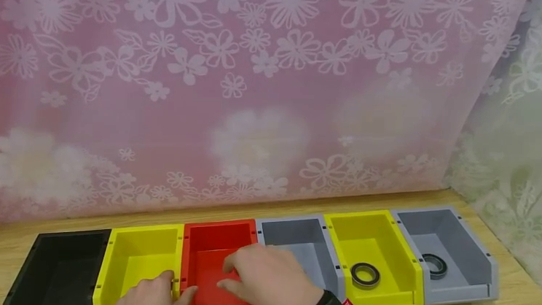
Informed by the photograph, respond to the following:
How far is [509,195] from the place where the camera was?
26.02 inches

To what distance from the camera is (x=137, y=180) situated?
2.096 feet

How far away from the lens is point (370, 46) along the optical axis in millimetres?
520

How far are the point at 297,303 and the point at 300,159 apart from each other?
345 millimetres

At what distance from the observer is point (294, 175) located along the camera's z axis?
67.6cm

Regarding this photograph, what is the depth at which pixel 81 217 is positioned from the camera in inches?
28.00

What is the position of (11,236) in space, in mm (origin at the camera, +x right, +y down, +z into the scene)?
(-526, 188, 680)

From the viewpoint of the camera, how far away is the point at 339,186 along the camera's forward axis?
2.312ft

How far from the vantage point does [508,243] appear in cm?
65.9

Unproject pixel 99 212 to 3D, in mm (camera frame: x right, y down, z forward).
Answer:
(-353, 137, 702)

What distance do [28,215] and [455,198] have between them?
0.912m

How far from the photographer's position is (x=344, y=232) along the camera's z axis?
0.707m

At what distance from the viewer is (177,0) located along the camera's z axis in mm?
462

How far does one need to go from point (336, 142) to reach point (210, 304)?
37.5 cm

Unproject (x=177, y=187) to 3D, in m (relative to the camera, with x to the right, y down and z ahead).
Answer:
(-0.179, 0.075, 0.660)
